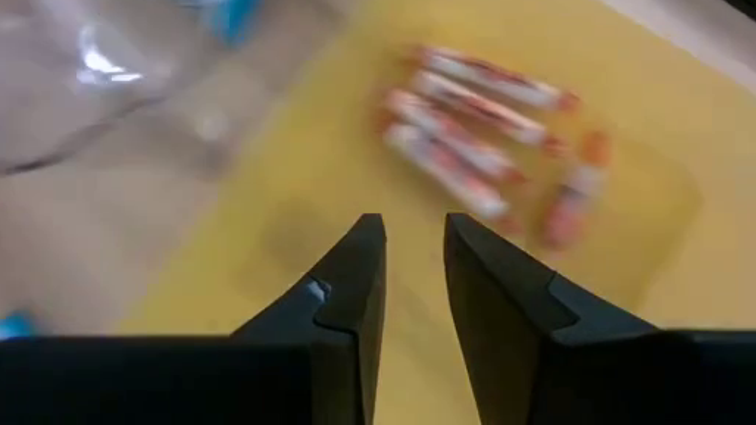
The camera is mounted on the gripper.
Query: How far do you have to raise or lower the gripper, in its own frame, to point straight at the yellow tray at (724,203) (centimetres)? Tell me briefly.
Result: Move the gripper 4.2 centimetres down.
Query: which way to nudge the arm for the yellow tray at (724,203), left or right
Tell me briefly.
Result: I'm going with right.
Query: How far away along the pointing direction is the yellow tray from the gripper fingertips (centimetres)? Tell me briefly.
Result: 10.5 centimetres along the approach axis.
